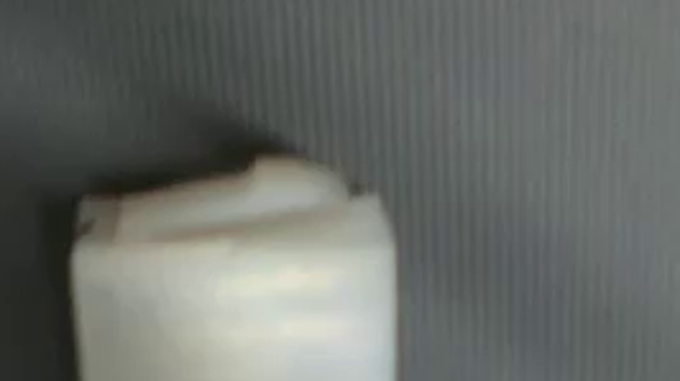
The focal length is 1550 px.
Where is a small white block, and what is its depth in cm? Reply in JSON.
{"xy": [239, 361], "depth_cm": 11.9}
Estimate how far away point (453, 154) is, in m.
0.12
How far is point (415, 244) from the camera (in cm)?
12.9
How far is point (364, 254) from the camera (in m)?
0.12
